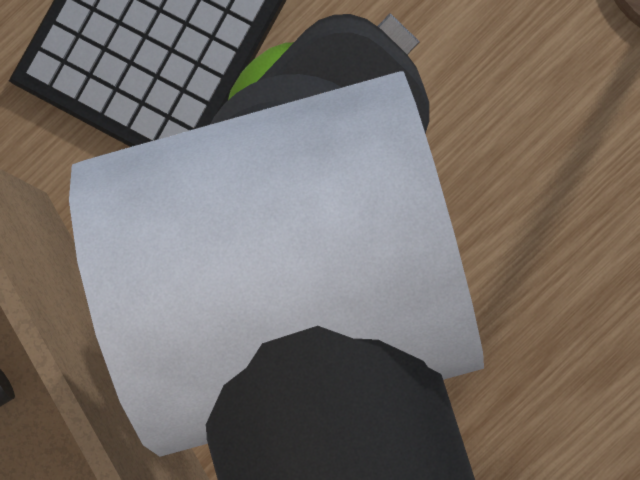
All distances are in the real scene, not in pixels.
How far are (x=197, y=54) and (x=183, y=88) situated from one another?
23 millimetres

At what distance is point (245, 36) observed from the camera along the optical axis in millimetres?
878

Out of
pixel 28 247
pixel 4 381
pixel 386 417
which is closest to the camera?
pixel 386 417

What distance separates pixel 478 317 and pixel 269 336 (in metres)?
0.50

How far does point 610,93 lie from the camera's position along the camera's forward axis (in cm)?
87.2

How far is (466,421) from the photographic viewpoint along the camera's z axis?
857mm

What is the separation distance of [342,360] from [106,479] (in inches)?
11.98

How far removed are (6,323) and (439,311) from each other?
555 millimetres

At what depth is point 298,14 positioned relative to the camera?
89.1 centimetres

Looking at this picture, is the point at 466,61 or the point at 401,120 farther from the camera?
the point at 466,61

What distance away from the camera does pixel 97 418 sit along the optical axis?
672mm

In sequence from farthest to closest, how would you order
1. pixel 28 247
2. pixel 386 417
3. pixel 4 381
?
pixel 4 381, pixel 28 247, pixel 386 417

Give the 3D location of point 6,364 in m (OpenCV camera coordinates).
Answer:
(-0.196, 0.078, 0.878)

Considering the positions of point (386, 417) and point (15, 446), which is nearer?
point (386, 417)

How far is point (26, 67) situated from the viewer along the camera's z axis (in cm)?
88.6

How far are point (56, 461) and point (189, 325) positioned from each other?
52.5 cm

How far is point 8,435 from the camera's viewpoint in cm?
87.3

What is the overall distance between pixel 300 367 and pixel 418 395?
0.03 metres

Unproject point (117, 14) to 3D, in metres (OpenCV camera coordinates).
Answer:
(-0.127, -0.142, 0.882)

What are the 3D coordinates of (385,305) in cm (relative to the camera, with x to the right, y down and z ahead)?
(1.7, 1.7, 37.4)

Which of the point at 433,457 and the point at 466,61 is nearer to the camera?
the point at 433,457

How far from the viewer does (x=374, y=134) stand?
0.38 metres

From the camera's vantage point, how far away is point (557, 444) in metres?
0.85
